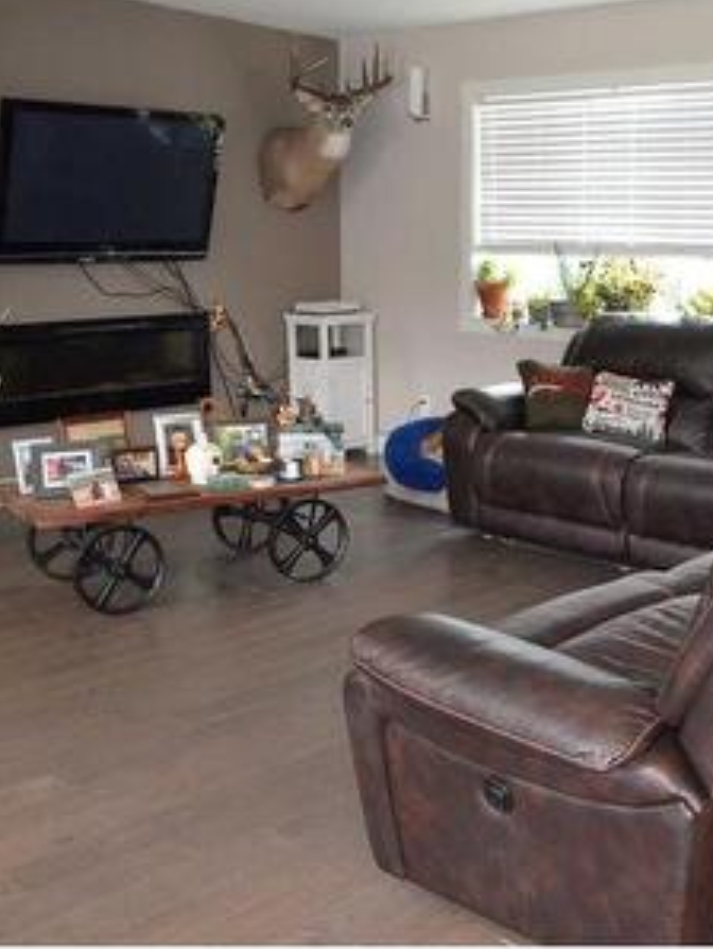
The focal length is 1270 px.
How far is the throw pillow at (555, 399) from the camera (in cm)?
542.6
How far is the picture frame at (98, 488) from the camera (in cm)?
427.0
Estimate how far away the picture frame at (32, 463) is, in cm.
431.2
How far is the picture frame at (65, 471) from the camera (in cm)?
433.2
